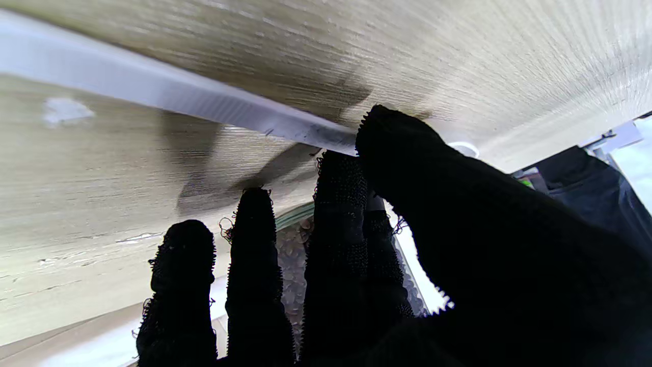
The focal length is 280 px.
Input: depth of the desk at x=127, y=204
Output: Close to 0.103 meters.
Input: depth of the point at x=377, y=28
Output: Close to 0.066 meters.
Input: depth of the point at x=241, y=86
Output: Close to 0.068 meters.
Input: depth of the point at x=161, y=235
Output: Close to 0.154 meters.
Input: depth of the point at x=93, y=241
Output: Close to 0.126 meters.
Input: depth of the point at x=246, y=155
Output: Close to 0.102 meters.
